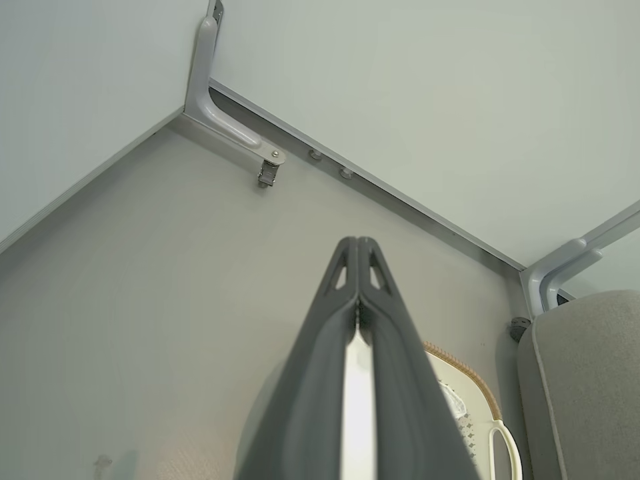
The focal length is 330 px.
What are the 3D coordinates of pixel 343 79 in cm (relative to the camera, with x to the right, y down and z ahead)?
(4.6, -31.6, 63.0)

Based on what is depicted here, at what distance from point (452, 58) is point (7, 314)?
0.755 meters

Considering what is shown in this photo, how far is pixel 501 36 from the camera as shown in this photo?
19.98 inches

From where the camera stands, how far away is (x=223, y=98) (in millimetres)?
760

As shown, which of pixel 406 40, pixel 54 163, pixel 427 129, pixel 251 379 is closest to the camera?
pixel 54 163

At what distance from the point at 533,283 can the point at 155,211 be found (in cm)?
89.1

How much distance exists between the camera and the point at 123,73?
40.8cm

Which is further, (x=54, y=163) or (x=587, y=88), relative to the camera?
(x=587, y=88)

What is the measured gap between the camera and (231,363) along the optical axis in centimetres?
48.5

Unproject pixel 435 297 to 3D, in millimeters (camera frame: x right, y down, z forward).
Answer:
(266, 132, 737)

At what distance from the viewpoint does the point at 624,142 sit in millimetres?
566

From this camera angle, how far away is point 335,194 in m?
0.790

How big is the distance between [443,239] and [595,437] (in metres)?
0.534

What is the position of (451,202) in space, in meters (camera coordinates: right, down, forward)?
(0.319, -0.091, 0.763)

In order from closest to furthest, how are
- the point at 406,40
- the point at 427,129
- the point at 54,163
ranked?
the point at 54,163 → the point at 406,40 → the point at 427,129

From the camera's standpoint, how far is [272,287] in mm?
580

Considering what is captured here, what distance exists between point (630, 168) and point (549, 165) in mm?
160

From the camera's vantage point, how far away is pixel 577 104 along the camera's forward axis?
1.786 feet

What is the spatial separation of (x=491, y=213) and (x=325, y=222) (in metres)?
0.404

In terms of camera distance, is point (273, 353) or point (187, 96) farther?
point (187, 96)

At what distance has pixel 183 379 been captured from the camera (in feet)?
1.480

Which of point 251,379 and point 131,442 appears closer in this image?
point 131,442

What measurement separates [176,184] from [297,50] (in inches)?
13.40
